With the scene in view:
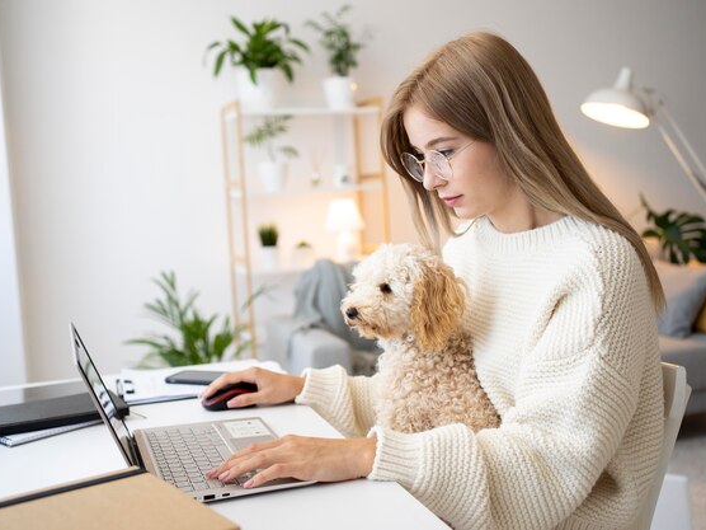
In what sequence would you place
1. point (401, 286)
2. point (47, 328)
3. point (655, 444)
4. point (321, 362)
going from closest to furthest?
point (655, 444) → point (401, 286) → point (321, 362) → point (47, 328)

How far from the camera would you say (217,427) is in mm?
1296

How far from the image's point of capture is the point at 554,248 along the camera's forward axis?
4.09ft

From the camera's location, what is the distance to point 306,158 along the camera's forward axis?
4.12 metres

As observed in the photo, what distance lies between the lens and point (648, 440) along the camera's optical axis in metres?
1.16

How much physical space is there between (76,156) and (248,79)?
881 mm

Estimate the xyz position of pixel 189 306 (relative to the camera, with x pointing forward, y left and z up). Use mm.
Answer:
(3792, 795, -204)

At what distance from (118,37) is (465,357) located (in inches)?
115

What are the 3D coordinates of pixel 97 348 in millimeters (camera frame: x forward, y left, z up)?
(3744, 1232, -404)

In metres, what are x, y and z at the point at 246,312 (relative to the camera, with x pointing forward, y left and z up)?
(4.01, 0.55, -0.24)

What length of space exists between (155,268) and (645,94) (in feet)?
10.8

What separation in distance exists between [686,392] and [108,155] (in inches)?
121

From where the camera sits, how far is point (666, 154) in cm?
503

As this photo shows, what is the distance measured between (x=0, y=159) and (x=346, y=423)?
238cm

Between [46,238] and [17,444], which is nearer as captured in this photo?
[17,444]

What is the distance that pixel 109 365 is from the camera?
3776mm

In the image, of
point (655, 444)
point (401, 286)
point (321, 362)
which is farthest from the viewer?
point (321, 362)

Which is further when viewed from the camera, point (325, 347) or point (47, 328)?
point (47, 328)

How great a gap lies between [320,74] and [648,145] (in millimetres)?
2241

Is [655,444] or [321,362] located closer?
[655,444]

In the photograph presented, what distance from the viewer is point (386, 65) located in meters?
4.25

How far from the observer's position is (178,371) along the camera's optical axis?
1725 mm

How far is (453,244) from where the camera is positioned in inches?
62.9
